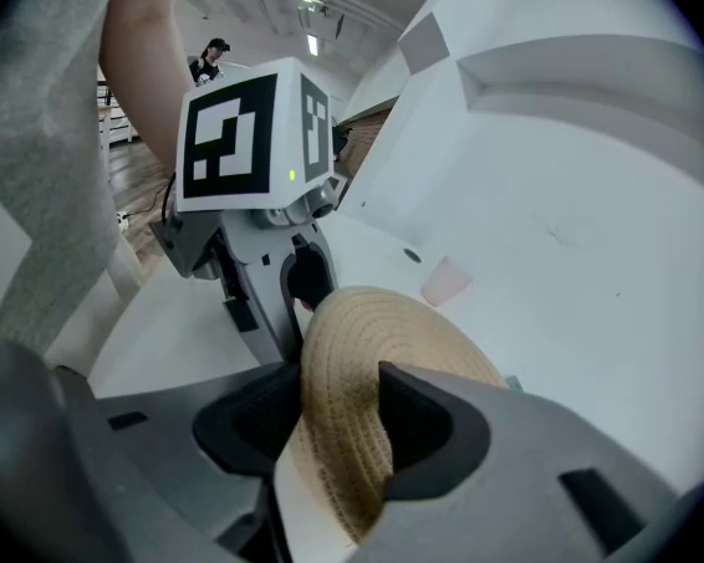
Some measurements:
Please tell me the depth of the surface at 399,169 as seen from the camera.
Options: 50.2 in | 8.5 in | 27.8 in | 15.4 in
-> 27.8 in
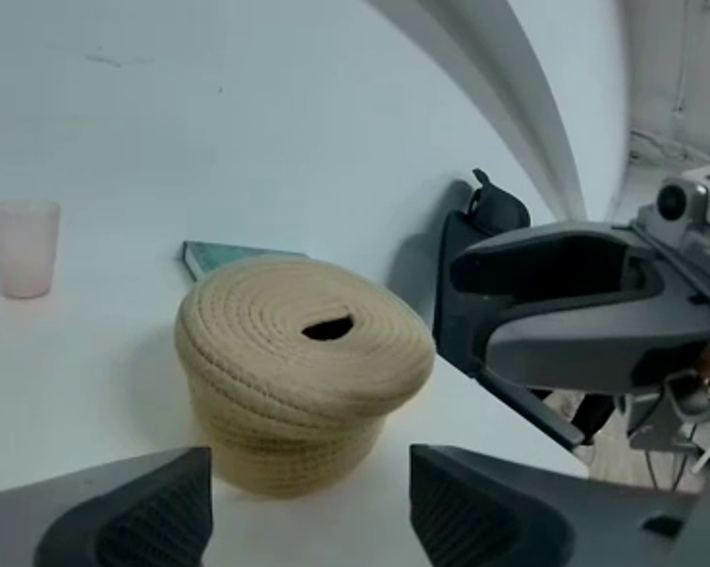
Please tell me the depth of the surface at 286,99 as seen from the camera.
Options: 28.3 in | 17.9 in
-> 17.9 in
